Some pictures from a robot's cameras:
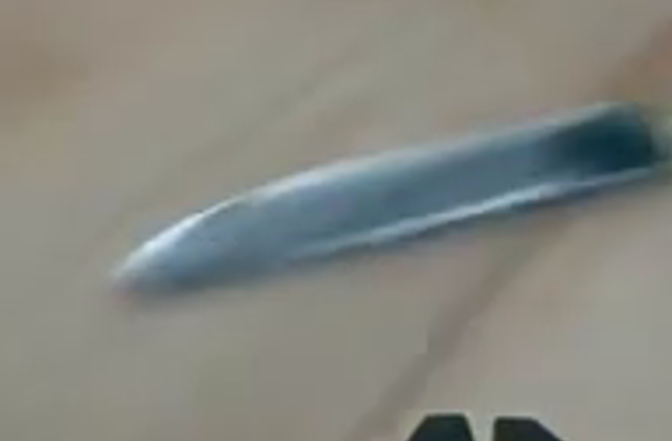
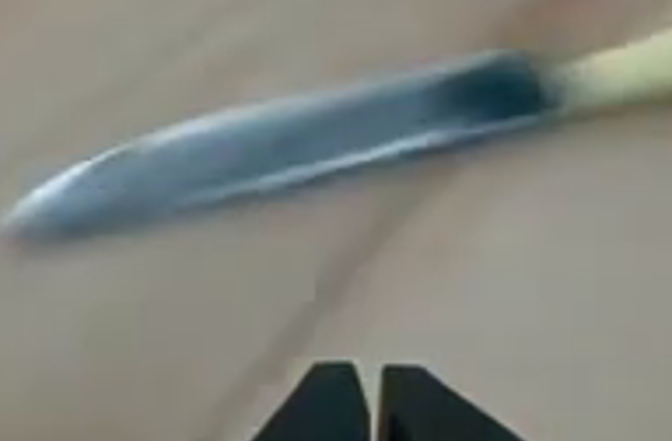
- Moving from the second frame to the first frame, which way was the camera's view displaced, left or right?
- left
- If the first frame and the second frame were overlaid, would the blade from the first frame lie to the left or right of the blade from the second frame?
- right
